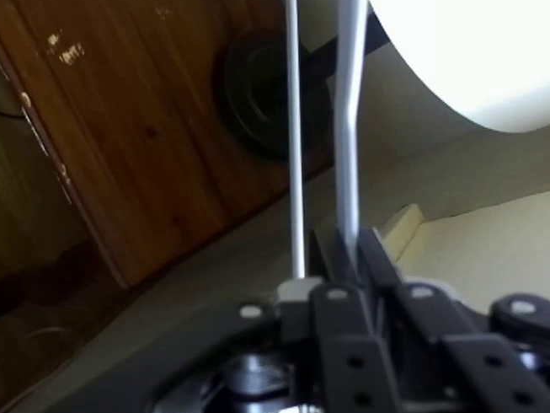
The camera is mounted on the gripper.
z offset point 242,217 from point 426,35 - 0.267 metres
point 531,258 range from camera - 0.429 metres
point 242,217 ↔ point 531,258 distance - 0.321 metres
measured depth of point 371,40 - 0.579 metres
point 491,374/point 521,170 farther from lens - point 521,170
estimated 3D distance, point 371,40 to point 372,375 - 0.520 metres
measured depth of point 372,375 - 0.097 metres
